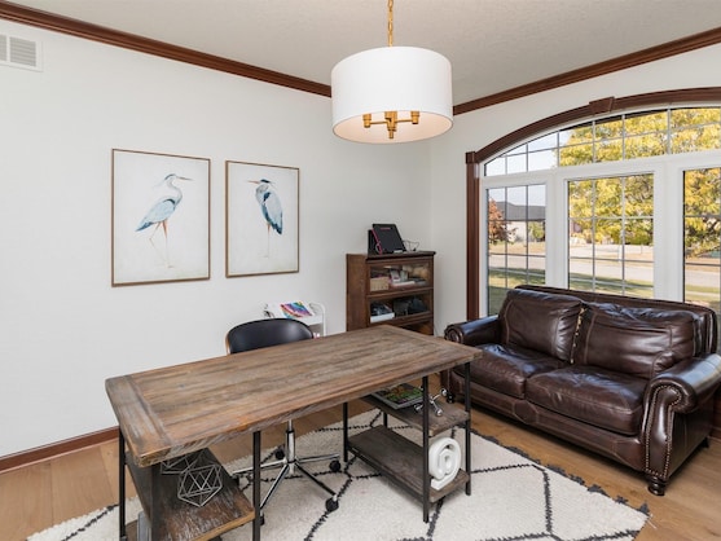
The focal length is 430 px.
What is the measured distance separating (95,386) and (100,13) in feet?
7.60

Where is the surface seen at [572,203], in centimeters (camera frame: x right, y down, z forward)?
(183, -58, 376)

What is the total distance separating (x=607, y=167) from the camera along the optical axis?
3.49 metres

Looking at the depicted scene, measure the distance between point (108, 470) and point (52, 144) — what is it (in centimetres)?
199

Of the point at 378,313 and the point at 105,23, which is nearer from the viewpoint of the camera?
the point at 105,23

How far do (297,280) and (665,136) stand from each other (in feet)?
9.98

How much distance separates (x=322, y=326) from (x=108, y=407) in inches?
64.4

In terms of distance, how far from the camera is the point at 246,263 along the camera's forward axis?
11.2ft

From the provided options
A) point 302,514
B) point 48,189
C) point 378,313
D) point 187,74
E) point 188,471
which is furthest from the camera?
point 378,313

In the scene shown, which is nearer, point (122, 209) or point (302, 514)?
point (302, 514)

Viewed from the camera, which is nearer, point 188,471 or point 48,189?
point 188,471

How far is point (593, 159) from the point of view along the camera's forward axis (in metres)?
3.62

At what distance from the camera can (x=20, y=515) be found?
210 centimetres

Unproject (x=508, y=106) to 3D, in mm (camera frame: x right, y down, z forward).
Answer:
(1391, -1547, 4096)

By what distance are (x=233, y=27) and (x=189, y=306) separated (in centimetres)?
192

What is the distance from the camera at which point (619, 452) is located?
2.41m

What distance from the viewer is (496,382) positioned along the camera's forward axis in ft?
9.93

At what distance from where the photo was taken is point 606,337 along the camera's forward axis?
2.99m

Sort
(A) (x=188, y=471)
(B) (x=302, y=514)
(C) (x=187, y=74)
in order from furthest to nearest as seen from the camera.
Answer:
(C) (x=187, y=74), (B) (x=302, y=514), (A) (x=188, y=471)

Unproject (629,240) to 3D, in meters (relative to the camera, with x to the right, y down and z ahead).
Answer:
(2.12, -0.24, 3.44)

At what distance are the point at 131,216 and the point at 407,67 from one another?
7.06 ft

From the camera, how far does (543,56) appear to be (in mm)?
3247

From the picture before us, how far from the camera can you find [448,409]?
2.26 metres
